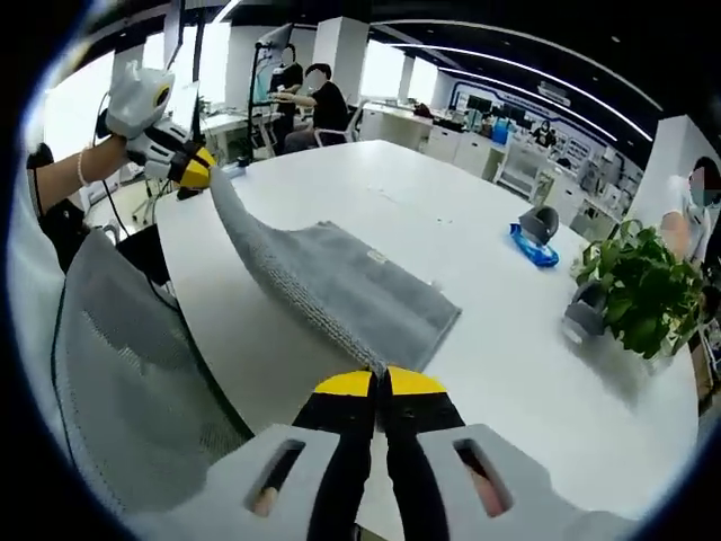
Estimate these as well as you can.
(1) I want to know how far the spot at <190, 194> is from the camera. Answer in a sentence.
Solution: In this image, the depth of the spot at <190, 194> is roughly 0.547 metres.
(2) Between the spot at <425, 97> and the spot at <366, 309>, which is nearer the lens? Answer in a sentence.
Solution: Between the spot at <425, 97> and the spot at <366, 309>, the nearer to the camera turns out to be the spot at <366, 309>.
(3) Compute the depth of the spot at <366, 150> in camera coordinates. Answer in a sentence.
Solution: From where the picture was taken, the spot at <366, 150> is about 1.032 metres away.
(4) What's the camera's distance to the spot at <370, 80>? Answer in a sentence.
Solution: Relative to the camera, the spot at <370, 80> sits at a depth of 4.271 metres.
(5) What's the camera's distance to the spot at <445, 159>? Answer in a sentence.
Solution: In camera coordinates, the spot at <445, 159> has a depth of 2.612 metres.
